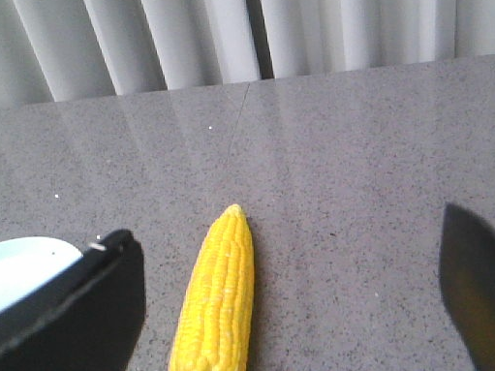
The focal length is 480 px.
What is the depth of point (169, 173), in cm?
55.8
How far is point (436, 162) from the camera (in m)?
0.504
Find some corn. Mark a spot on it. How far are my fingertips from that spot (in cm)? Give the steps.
Where the fingertips would meet: at (298, 260), depth ≈ 11.7 cm
Corn: at (212, 336), depth ≈ 29.9 cm
Forward = object depth - fingertip depth = 29.9 - 11.7 = 18.2 cm
Right of the fingertips ≈ -4.9 cm
Down from the fingertips ≈ 9.7 cm
Straight-line distance = √(forward² + right² + down²) = √(18.2² + (-4.9)² + 9.7²) = 21.2 cm
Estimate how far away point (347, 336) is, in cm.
34.3
